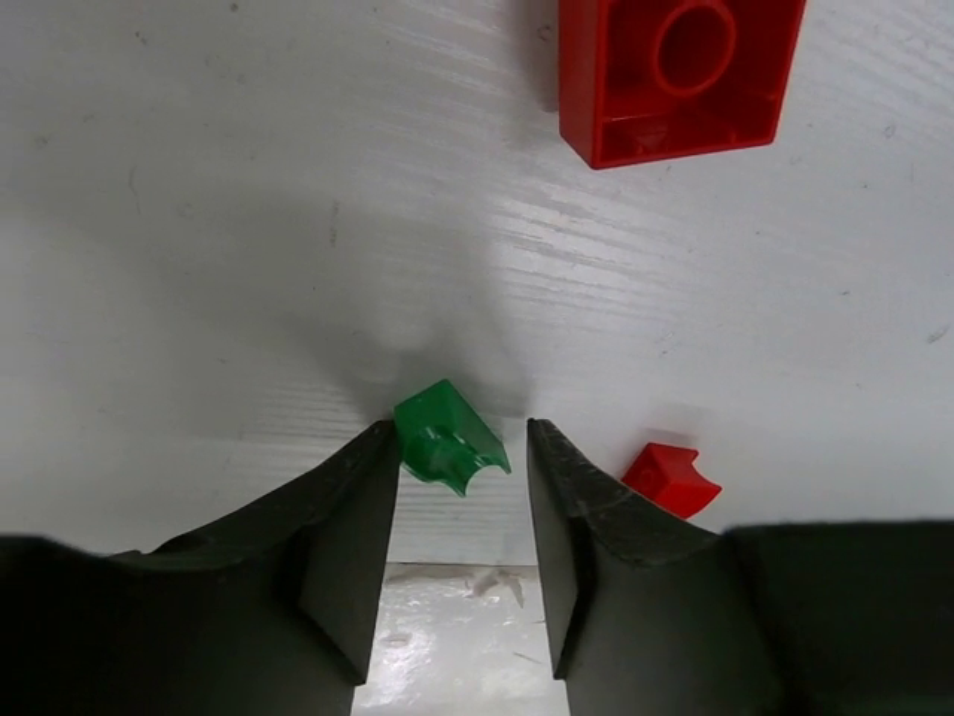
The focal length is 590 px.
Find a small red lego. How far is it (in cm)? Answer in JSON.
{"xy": [671, 478], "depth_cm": 16.3}
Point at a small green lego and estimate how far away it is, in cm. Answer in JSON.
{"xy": [444, 437], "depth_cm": 13.5}
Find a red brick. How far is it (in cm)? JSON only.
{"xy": [678, 75], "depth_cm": 9.0}
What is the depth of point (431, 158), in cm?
10.9
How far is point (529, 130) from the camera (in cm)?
10.9
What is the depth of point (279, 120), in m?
0.10
